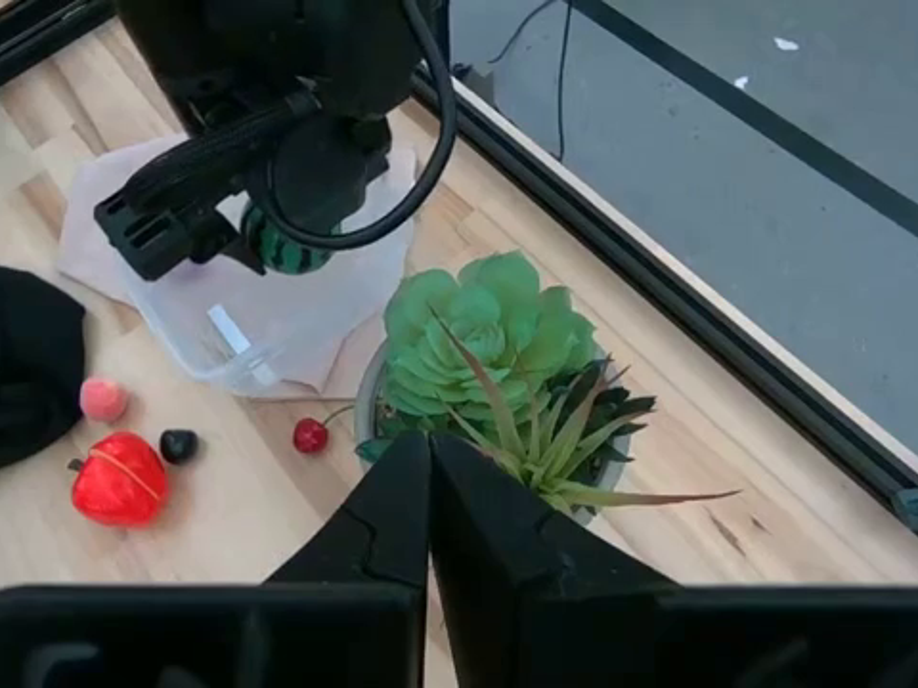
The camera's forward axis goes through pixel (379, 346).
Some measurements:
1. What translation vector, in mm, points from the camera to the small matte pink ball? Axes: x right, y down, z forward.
(-189, 33, 433)
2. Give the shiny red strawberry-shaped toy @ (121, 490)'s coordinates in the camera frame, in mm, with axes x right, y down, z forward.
(-157, 86, 384)
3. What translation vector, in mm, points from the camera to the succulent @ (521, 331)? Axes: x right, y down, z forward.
(64, -9, 278)
